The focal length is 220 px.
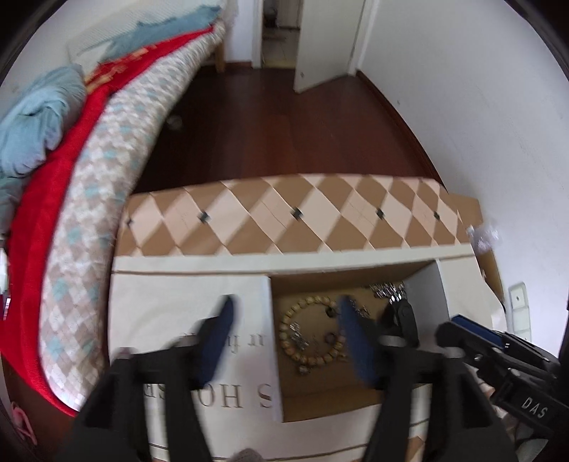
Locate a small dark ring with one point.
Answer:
(330, 337)

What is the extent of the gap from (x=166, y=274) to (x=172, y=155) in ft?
3.031

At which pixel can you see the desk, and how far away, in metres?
[284, 220], 0.273 metres

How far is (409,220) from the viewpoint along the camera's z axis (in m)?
0.291

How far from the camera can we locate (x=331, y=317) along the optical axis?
0.225 meters

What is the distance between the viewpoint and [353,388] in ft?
0.607

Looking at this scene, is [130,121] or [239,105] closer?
[130,121]

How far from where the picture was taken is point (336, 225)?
0.908 feet

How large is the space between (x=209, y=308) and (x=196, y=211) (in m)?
0.127

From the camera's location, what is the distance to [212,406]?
6.79 inches

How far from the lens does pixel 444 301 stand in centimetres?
17.2

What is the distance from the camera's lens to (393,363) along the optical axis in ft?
0.218

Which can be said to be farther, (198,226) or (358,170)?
(358,170)

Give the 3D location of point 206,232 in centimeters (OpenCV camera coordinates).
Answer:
(-9.9, -1.0, 25.8)

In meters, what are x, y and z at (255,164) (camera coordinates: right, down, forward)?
(-0.135, -0.334, 0.906)

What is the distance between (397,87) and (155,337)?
1.696m

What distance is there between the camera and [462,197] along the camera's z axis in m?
0.611

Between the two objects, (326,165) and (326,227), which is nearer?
(326,227)

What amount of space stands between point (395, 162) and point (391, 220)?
93.9cm
